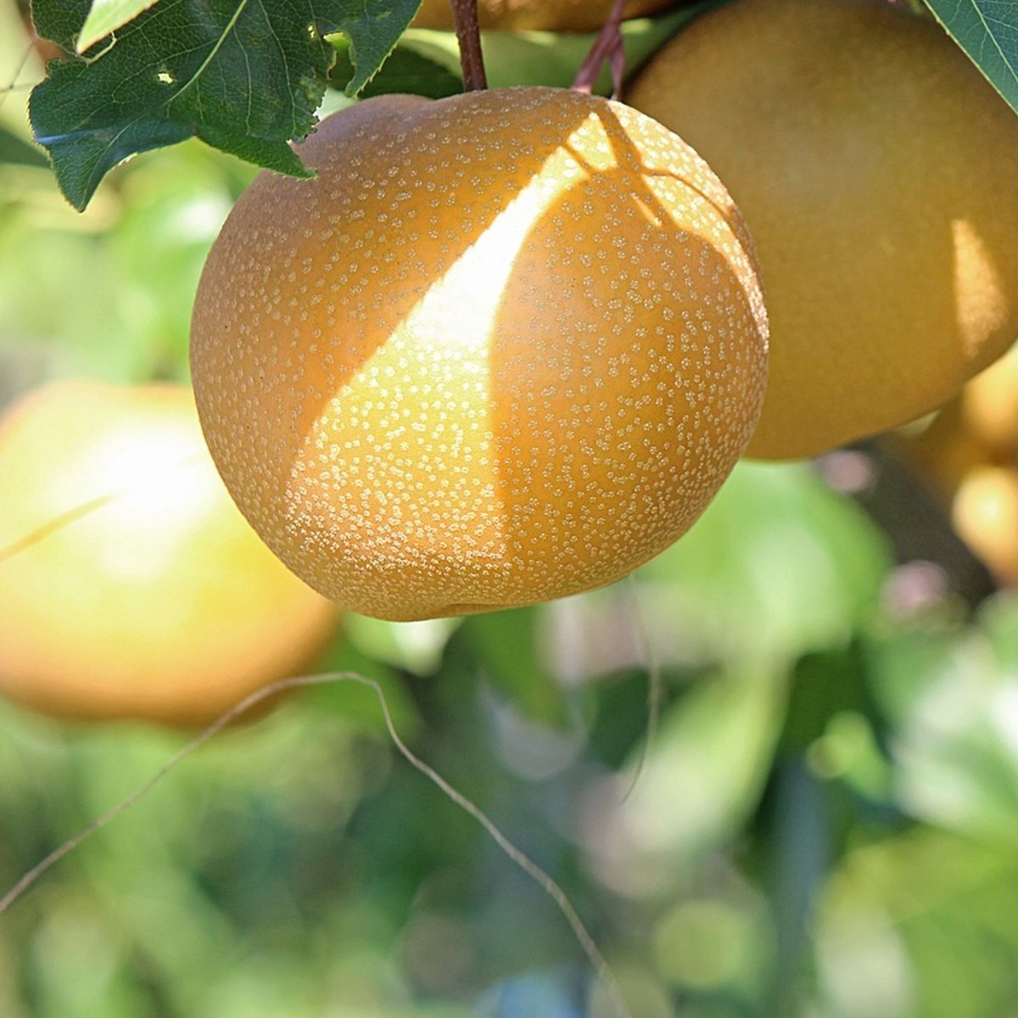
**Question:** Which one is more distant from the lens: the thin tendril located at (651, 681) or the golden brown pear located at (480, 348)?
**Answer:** The thin tendril.

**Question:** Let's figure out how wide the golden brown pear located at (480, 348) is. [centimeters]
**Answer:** About 8.4 centimeters.

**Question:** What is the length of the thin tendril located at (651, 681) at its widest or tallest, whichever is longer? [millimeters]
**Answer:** About 42 millimeters.

